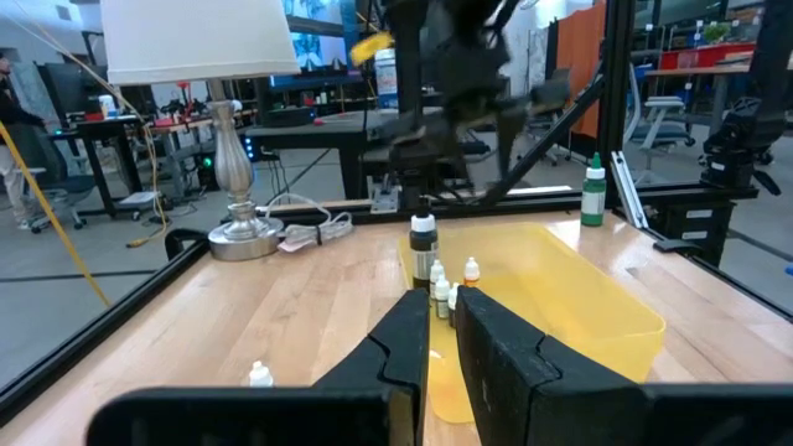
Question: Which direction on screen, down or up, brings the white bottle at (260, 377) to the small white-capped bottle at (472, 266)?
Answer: up

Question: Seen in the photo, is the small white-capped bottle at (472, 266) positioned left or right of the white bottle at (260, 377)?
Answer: right

